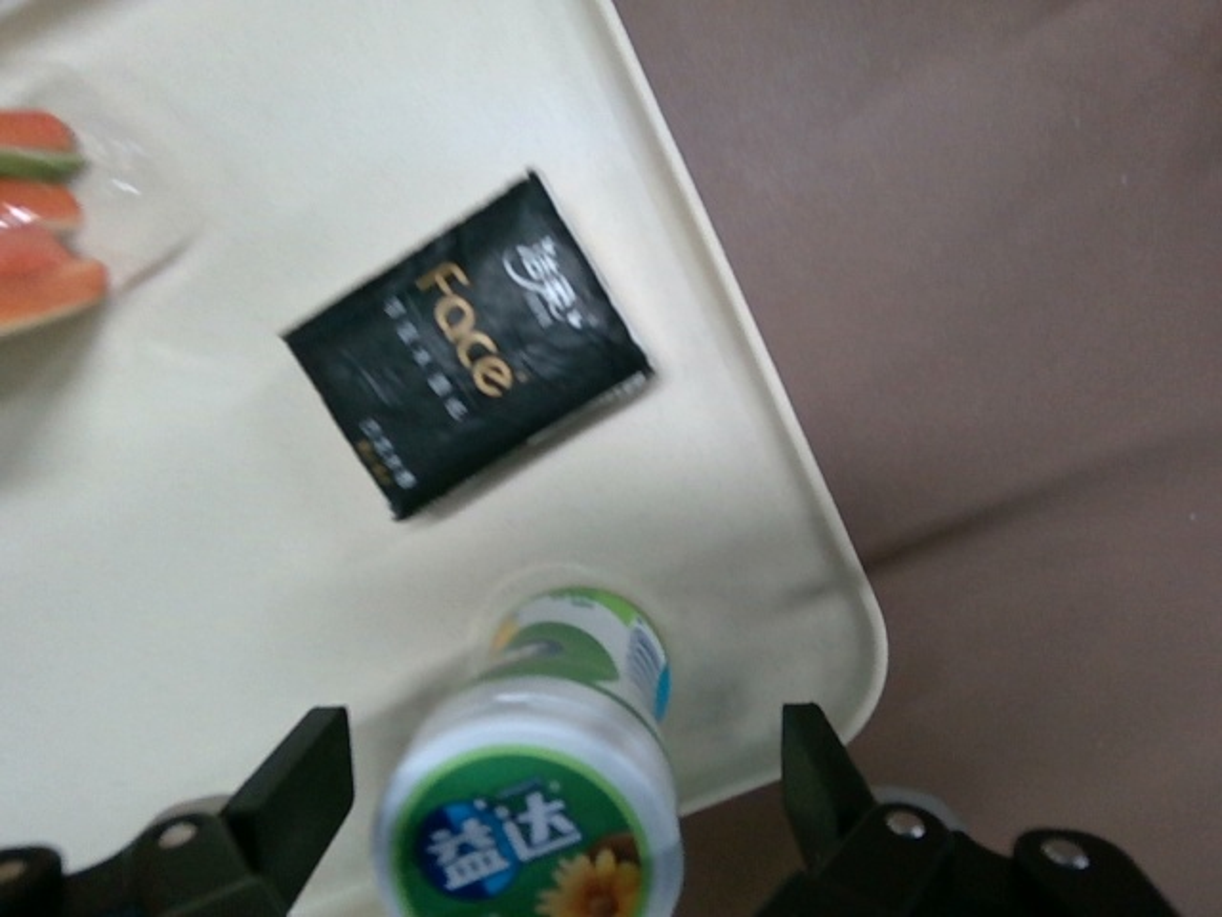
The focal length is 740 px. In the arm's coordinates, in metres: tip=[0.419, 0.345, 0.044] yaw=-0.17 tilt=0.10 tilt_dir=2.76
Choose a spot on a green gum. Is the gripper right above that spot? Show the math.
Green gum: at (537, 812)
Spot straight below the gripper: (573, 712)
Error right in the picture ≈ -0.001 m
Error up in the picture ≈ -0.002 m
Picture right, in the arm's axes = (cos(yaw), sin(yaw)) = (cos(-0.17), sin(-0.17)) = (0.986, -0.169)
Picture up, in the arm's axes = (-sin(yaw), cos(yaw)) = (0.169, 0.986)
Move = error right · picture right + error up · picture up = -0.001 · (0.986, -0.169) + (-0.002) · (0.169, 0.986) = (-0.001, -0.002) m
Goal = tip + move = (0.419, 0.345) + (-0.001, -0.002) = (0.418, 0.343) m
Distance to move = √((-0.001)² + (-0.002)²) = 0.002 m
Lined up (within 0.02 m)? 0.002 < 0.02, so yes
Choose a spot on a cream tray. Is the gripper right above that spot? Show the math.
Cream tray: at (228, 575)
Spot straight below the gripper: (573, 712)
Error right in the picture ≈ -0.109 m
Error up in the picture ≈ 0.015 m
Picture right, in the arm's axes = (cos(yaw), sin(yaw)) = (cos(-0.17), sin(-0.17)) = (0.986, -0.169)
Picture up, in the arm's axes = (-sin(yaw), cos(yaw)) = (0.169, 0.986)
Move = error right · picture right + error up · picture up = -0.109 · (0.986, -0.169) + 0.015 · (0.169, 0.986) = (-0.105, 0.033) m
Goal = tip + move = (0.419, 0.345) + (-0.105, 0.033) = (0.314, 0.378) m
Distance to move = √((-0.105)² + 0.033²) = 0.110 m
Lined up (within 0.02 m)? 0.110 ≥ 0.02, so no
